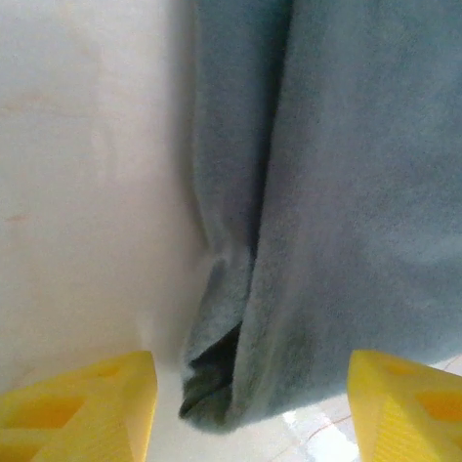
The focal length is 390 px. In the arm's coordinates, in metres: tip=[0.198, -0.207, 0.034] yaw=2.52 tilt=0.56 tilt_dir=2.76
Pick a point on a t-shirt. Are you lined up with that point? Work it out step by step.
T-shirt: pixel (401, 189)
Going straight down, the gripper lands at: (231, 347)
Gap right in the image ≈ 0.064 m
Gap up in the image ≈ 0.035 m
Image right, in the arm's axes = (cos(yaw), sin(yaw)) = (cos(2.52), sin(2.52)) = (-0.813, 0.582)
Image up, in the arm's axes = (-sin(yaw), cos(yaw)) = (-0.582, -0.813)
Move = gap right × image right + gap up × image up = 0.064 × (-0.813, 0.582) + 0.035 × (-0.582, -0.813) = (-0.072, 0.009) m
Goal = tip + move = (0.198, -0.207) + (-0.072, 0.009) = (0.126, -0.198) m
Distance to move = √((-0.072)² + 0.009²) = 0.073 m
Lined up (within 0.02 m)? 0.073 ≥ 0.02, so no
